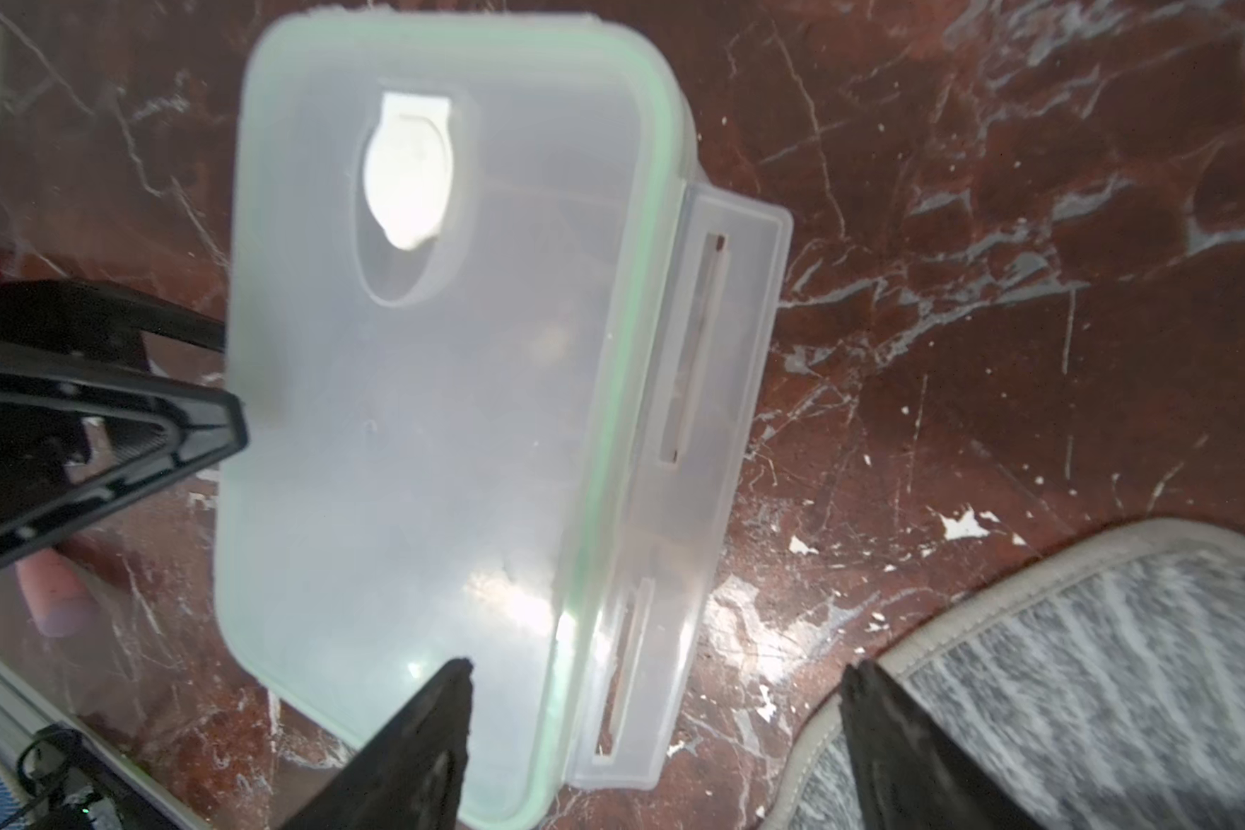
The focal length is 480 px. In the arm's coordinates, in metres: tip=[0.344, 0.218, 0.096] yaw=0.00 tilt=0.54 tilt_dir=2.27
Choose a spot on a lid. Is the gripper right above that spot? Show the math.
Lid: pixel (466, 156)
Spot straight below the gripper: (742, 545)
Gap right in the image ≈ -0.054 m
Gap up in the image ≈ 0.107 m
Image right, in the arm's axes = (cos(yaw), sin(yaw)) = (cos(0.00), sin(0.00)) = (1.000, 0.000)
Image up, in the arm's axes = (-sin(yaw), cos(yaw)) = (0.000, 1.000)
Move = gap right * image right + gap up * image up = -0.054 * (1.000, 0.000) + 0.107 * (0.000, 1.000) = (-0.054, 0.107) m
Goal = tip + move = (0.344, 0.218) + (-0.054, 0.107) = (0.290, 0.325) m
Distance to move = sqrt((-0.054)^2 + 0.107^2) = 0.120 m
Lined up (within 0.02 m)? 0.120 >= 0.02, so no
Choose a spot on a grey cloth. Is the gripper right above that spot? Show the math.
Grey cloth: pixel (1140, 684)
Spot straight below the gripper: (742, 545)
Gap right in the image ≈ 0.110 m
Gap up in the image ≈ -0.020 m
Image right, in the arm's axes = (cos(yaw), sin(yaw)) = (cos(0.00), sin(0.00)) = (1.000, 0.000)
Image up, in the arm's axes = (-sin(yaw), cos(yaw)) = (0.000, 1.000)
Move = gap right * image right + gap up * image up = 0.110 * (1.000, 0.000) + (-0.020) * (0.000, 1.000) = (0.110, -0.020) m
Goal = tip + move = (0.344, 0.218) + (0.110, -0.020) = (0.454, 0.198) m
Distance to move = sqrt(0.110^2 + (-0.020)^2) = 0.112 m
Lined up (within 0.02 m)? 0.112 >= 0.02, so no
